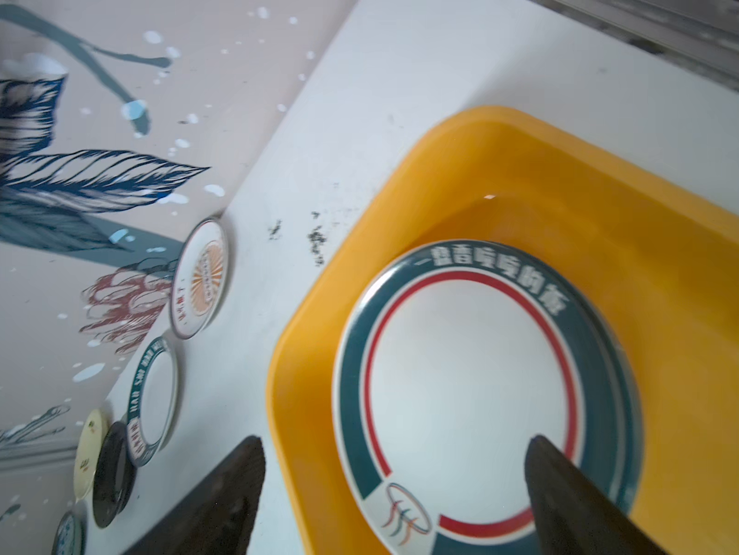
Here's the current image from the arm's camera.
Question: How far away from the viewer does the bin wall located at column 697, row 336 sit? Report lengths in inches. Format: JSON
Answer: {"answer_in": 5.5}

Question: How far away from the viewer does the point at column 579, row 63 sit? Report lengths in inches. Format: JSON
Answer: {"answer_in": 8.0}

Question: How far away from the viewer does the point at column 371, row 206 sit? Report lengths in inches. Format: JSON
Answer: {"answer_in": 8.1}

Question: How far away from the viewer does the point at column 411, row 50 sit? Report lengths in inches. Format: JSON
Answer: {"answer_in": 12.5}

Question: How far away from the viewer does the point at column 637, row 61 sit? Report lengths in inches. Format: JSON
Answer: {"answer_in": 7.1}

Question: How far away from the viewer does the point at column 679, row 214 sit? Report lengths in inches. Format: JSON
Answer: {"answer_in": 4.0}

